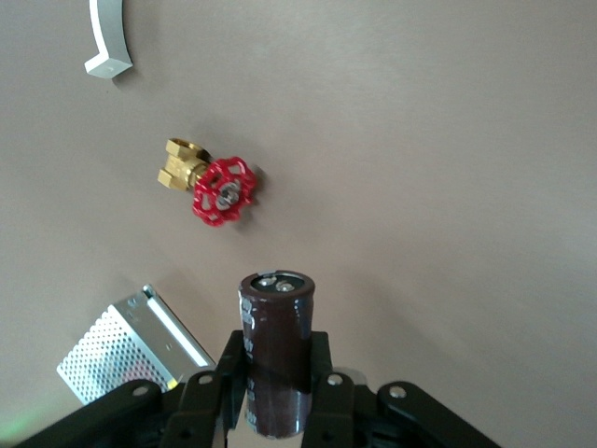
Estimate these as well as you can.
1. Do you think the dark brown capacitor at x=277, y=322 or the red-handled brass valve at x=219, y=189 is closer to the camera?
The dark brown capacitor is nearer the lens.
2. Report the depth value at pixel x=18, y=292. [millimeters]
The camera is 385 millimeters from pixel x=18, y=292.
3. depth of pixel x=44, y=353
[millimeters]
It's 391 millimeters away.
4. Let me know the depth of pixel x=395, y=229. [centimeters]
It's about 24.8 centimeters away.
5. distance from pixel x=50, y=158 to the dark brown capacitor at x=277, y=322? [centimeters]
Approximately 31.8 centimeters.
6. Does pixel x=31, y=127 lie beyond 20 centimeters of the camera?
Yes.
